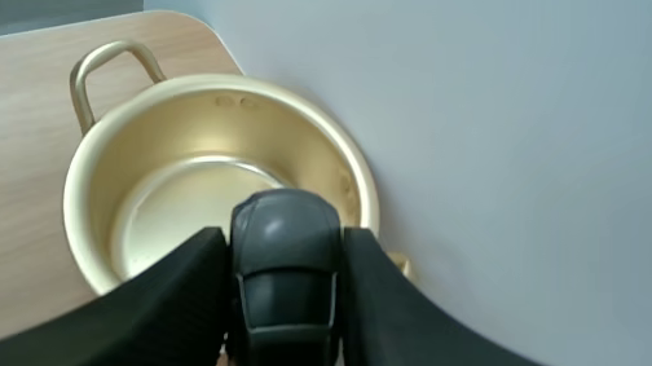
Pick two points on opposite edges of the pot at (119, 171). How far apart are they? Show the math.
True span ~ 15.3 cm
Opposite edges: (65, 177), (332, 118)
Span in the image = sqrt((332 - 65)**2 + (177 - 118)**2) = 273 px
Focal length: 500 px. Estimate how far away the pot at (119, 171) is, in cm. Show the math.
Depth = focal length * true span / span in the image = 500 * 15.3 / 273 = 28.0 cm
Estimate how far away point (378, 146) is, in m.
0.30
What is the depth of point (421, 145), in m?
0.27
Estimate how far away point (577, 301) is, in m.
0.22
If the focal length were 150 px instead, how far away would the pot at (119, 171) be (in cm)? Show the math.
Depth = focal length * true span / span in the image = 150 * 15.3 / 273 = 8.4 cm
